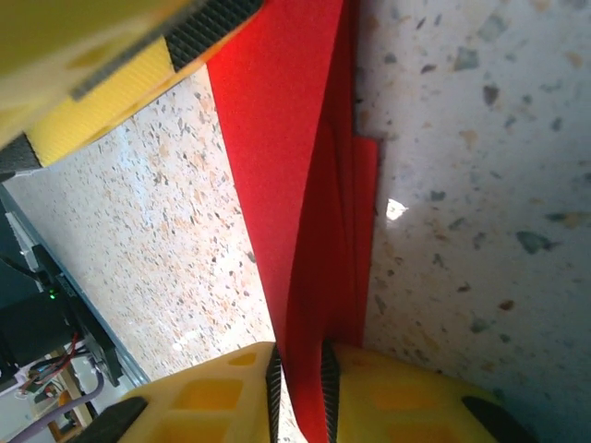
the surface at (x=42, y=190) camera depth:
29.7 cm
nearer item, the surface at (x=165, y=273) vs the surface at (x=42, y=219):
the surface at (x=165, y=273)
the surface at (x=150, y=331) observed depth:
21.6 cm
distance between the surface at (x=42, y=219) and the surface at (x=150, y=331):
22.5 cm
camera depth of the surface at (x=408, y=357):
7.5 cm
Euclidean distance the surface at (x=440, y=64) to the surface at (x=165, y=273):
14.2 cm
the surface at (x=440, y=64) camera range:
5.0 cm
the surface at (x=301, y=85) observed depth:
6.6 cm
